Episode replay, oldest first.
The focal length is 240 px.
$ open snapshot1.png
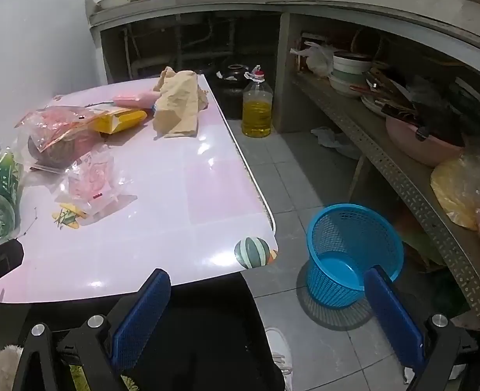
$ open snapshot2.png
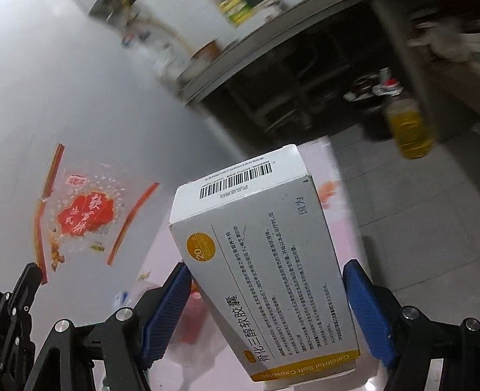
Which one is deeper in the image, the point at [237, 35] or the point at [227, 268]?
The point at [237, 35]
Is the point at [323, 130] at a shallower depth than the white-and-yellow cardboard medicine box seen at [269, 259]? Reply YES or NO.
NO
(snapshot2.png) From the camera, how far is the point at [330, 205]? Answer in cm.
30.7 cm
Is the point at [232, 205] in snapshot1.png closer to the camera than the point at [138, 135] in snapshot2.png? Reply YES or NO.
YES
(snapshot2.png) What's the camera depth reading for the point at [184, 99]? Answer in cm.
115.9 cm
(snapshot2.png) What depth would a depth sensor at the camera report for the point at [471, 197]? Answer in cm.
51.1 cm
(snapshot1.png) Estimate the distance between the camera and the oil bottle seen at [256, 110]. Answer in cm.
117.4 cm
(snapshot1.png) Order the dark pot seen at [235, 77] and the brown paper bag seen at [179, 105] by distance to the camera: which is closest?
The brown paper bag
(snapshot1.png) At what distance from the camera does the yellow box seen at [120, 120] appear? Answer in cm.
32.7 cm
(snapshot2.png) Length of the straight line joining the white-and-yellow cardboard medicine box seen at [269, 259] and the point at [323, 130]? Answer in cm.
153.4 cm
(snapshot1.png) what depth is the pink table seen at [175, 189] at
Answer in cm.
26.3 cm
